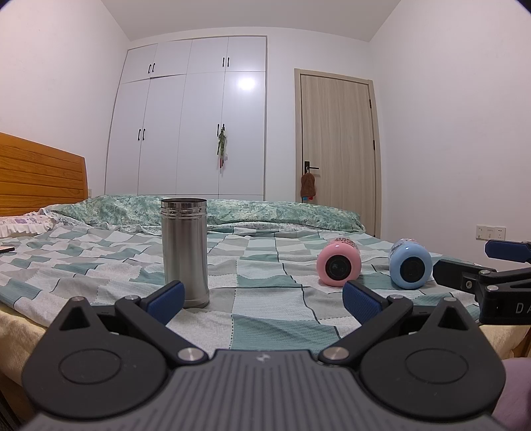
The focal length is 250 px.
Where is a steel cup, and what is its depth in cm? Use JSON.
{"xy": [184, 252], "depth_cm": 29.8}
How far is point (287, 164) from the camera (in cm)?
234.3
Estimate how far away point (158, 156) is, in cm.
226.6
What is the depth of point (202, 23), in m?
2.122
